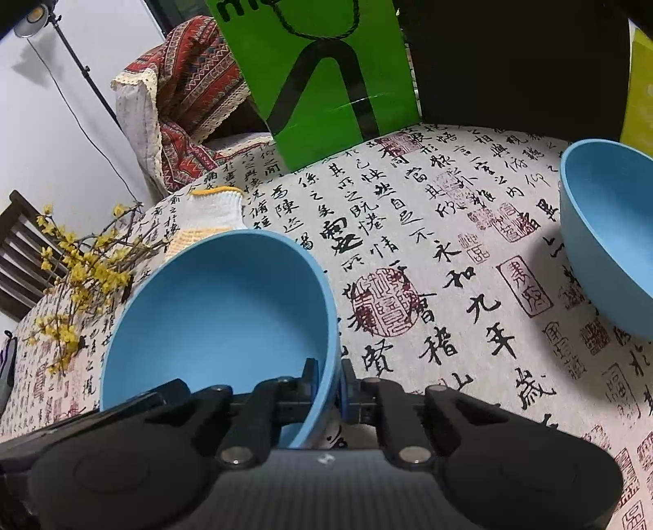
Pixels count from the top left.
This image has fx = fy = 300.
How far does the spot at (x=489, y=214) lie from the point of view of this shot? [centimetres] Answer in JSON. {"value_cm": 21.2}
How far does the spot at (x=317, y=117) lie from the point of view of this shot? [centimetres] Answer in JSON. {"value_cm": 28.2}
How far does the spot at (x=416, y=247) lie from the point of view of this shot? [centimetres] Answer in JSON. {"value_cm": 21.6}
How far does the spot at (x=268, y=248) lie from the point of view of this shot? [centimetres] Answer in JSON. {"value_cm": 15.3}
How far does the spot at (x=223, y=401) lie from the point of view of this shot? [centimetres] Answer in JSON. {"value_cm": 8.5}
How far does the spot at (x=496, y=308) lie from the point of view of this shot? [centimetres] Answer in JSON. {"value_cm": 17.1}
